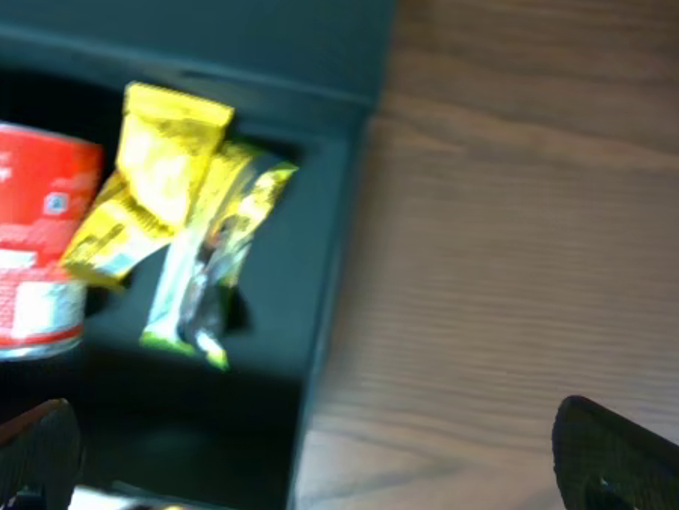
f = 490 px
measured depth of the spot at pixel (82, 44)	180 mm
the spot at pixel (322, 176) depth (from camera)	270 mm
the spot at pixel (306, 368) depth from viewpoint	279 mm
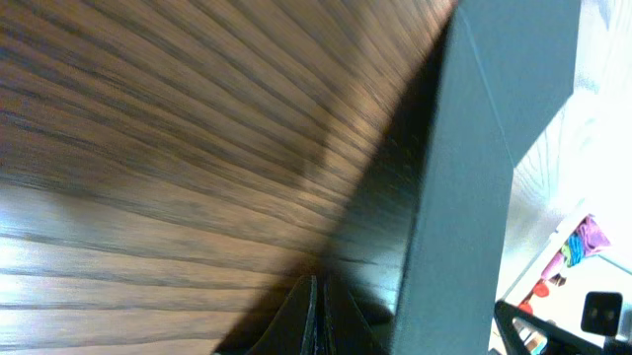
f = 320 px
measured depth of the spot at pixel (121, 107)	68 mm
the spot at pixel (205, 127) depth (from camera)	82 mm
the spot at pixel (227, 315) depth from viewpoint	131 mm
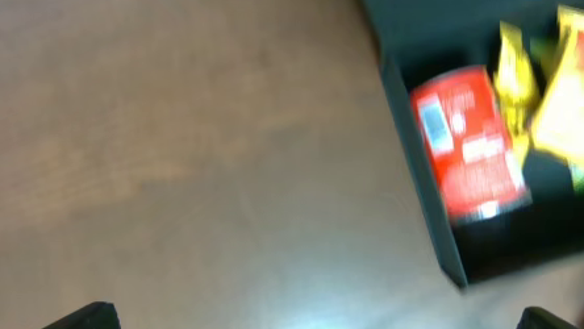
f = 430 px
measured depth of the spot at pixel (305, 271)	385 mm
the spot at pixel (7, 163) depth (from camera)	445 mm
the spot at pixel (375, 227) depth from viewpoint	376 mm
